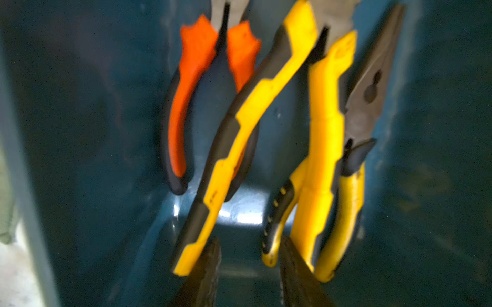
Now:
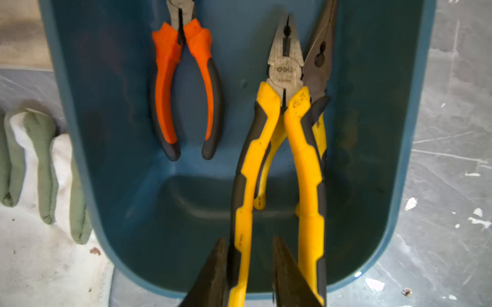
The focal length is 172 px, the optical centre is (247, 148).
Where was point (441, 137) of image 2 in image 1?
out of view
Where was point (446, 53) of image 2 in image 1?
out of view
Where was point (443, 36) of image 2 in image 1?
out of view
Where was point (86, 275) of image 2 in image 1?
out of view
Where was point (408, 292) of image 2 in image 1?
out of view
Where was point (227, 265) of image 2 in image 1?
on the gripper
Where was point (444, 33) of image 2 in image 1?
out of view
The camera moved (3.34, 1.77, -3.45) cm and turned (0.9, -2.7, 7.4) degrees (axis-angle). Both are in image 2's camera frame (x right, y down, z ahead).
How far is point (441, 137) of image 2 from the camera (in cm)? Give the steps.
In image 1: out of view, so can't triangulate
Depth by eye ≈ 14.9 cm
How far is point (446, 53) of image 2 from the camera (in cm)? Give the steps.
In image 1: out of view, so can't triangulate
Depth by eye ≈ 13.5 cm
